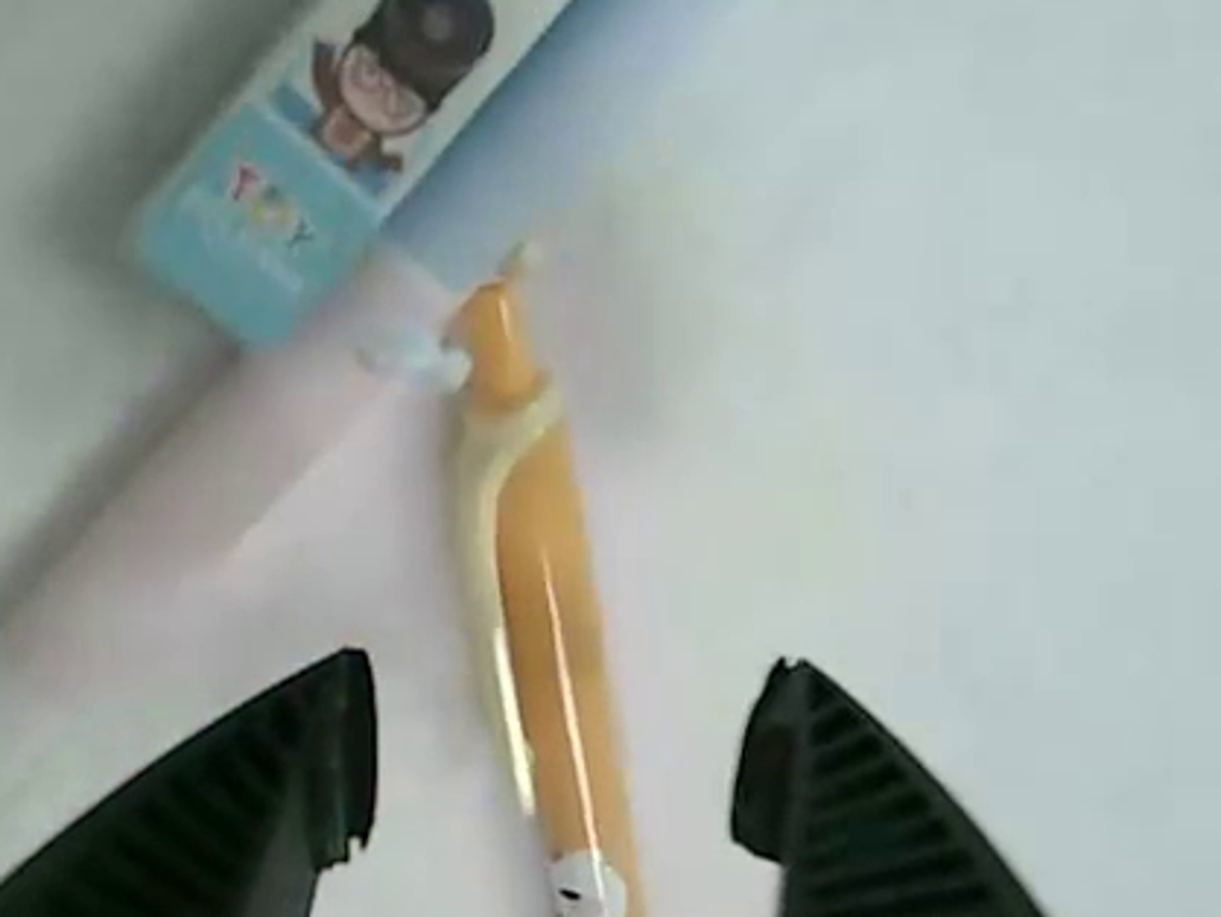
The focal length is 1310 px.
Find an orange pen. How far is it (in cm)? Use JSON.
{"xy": [568, 769], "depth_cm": 15.5}
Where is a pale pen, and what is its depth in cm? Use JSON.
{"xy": [153, 568], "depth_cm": 13.5}
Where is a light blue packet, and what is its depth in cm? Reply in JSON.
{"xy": [474, 39], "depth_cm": 11.2}
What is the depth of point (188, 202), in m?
0.11
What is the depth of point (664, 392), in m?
0.15
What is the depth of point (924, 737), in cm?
16.9
